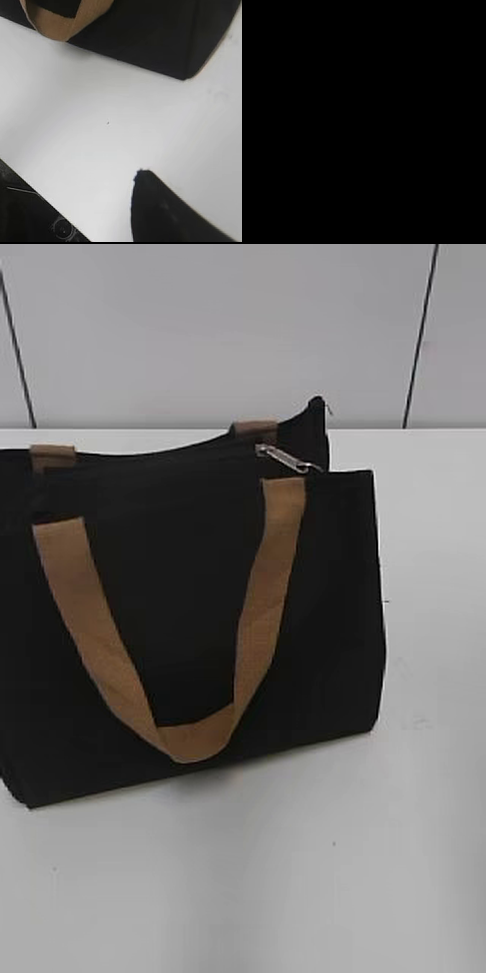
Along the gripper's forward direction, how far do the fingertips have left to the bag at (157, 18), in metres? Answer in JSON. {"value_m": 0.186}
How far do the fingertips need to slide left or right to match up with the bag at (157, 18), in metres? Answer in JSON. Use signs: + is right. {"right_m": 0.073}
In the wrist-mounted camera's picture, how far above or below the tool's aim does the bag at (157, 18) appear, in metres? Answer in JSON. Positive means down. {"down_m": -0.036}
